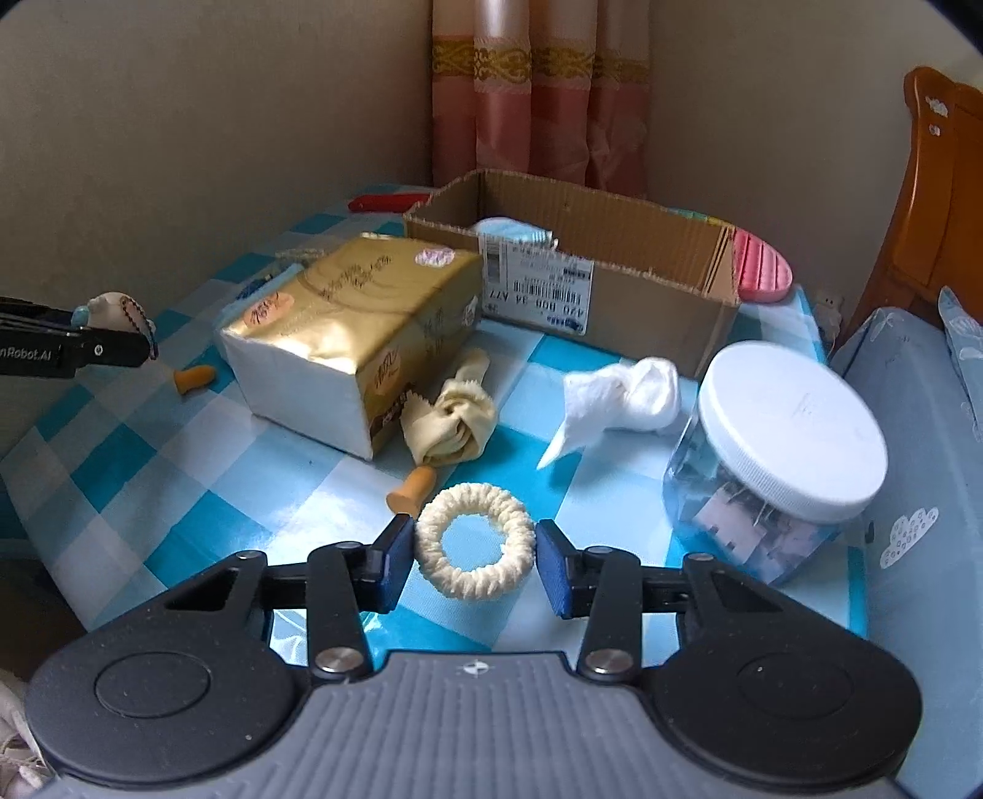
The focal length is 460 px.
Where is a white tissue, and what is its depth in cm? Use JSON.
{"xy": [626, 397], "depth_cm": 22.8}
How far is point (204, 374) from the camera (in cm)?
26.6
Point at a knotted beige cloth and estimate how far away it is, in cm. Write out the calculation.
Pixel: (448, 431)
Edges: (400, 418), (492, 401)
Span in pixels = sqrt((492 - 400)^2 + (418 - 401)^2) = 94 px
Actual span: about 4.5 cm
Depth = focal length * actual span / span in pixels = 460 * 4.5 / 94 = 22.0 cm
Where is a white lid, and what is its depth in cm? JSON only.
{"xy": [783, 423], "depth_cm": 15.5}
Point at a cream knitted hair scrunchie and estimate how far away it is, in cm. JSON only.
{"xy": [489, 581], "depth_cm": 13.0}
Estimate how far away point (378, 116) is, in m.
0.509
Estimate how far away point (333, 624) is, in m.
0.067
